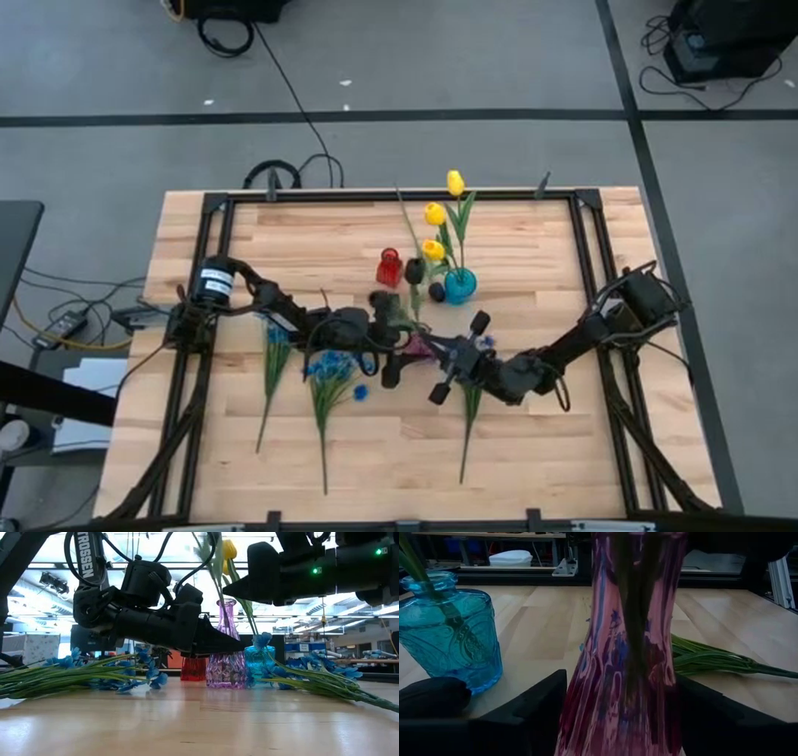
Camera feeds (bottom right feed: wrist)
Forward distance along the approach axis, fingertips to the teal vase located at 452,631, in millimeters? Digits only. 46
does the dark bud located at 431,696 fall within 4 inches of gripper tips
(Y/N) N
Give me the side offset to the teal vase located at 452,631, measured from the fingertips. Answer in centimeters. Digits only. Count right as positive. -11.9
